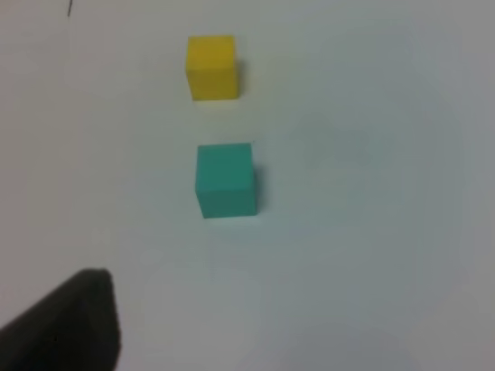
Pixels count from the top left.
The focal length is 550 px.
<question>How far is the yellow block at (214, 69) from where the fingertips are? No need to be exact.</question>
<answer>around 35 centimetres</answer>
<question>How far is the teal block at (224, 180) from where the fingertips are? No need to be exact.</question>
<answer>around 26 centimetres</answer>
